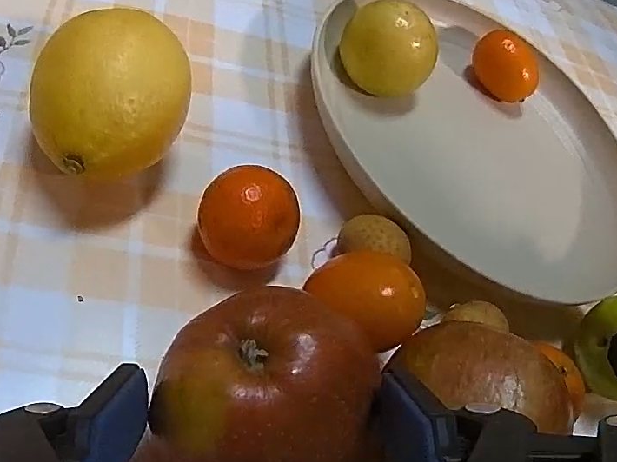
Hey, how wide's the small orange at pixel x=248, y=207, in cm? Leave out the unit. 3.4
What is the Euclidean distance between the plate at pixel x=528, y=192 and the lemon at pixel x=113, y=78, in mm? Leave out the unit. 218
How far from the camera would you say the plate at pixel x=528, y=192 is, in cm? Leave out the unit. 31.3
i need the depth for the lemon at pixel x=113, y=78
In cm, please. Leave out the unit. 19.7
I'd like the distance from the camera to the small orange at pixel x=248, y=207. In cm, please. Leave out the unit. 21.1
